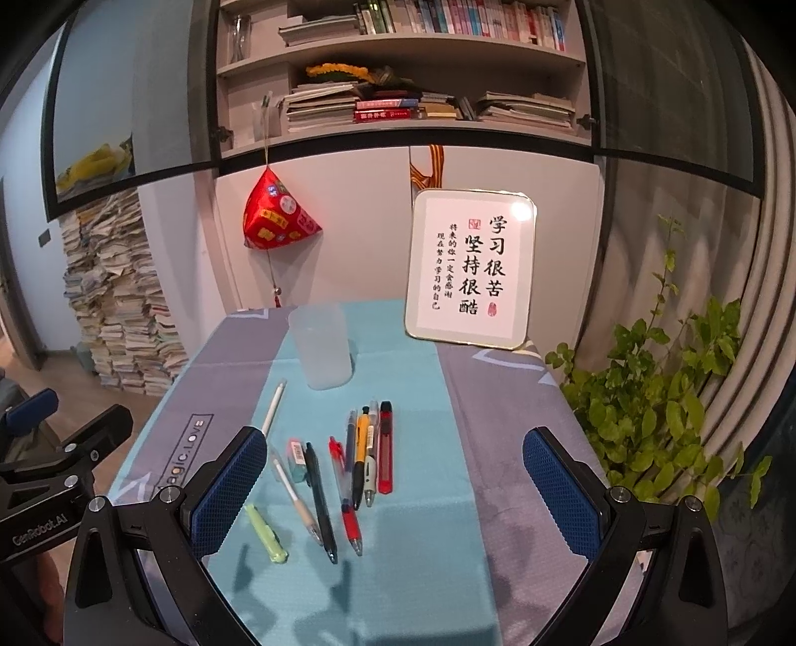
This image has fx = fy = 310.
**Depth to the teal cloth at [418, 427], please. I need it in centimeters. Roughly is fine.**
34 cm

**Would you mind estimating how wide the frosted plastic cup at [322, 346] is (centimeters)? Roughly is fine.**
7 cm

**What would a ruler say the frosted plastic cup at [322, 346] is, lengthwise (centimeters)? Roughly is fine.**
11 cm

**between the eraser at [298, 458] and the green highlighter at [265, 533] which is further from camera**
the eraser

